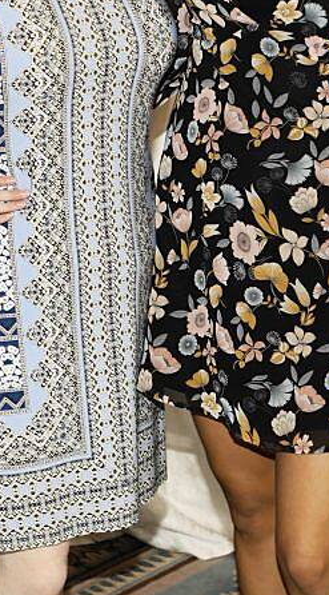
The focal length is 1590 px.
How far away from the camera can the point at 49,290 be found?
2395 mm

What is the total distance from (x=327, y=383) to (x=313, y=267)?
0.18 metres

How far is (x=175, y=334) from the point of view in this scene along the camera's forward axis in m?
2.50

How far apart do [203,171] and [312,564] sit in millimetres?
617

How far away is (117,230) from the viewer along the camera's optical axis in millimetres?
2433

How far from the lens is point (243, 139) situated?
2.33 metres

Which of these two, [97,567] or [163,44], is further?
[97,567]

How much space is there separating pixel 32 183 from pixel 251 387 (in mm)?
456

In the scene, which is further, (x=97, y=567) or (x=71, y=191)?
(x=97, y=567)

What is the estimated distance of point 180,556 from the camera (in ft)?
12.4

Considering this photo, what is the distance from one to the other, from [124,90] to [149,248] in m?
0.28

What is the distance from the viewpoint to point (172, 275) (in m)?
2.48

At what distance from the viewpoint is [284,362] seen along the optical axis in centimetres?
240

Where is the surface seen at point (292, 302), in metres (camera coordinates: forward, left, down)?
(2.37, -0.19, 0.01)

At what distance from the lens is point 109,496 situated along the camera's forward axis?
8.32 feet

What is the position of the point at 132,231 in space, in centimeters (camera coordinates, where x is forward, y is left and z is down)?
(246, 5, -10)

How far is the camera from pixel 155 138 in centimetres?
362

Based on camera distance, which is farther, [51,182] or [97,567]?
[97,567]

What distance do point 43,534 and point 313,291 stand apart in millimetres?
573

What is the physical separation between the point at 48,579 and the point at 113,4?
2.97ft

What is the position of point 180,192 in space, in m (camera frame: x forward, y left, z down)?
(2.44, -0.02, -0.16)
